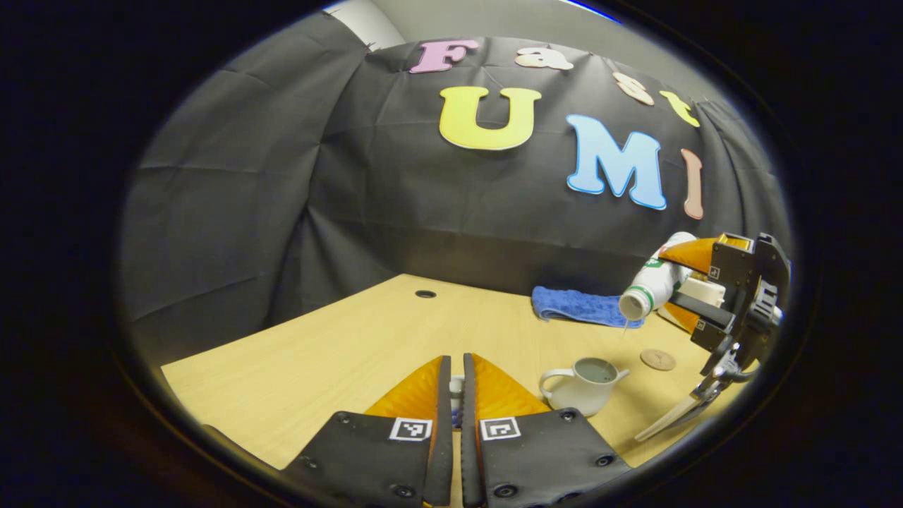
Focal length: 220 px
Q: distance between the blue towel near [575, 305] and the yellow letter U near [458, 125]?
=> That's roughly 71.6 centimeters.
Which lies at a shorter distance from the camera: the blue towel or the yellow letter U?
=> That would be the blue towel.
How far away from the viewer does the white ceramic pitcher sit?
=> I'd estimate 16.3 centimeters.
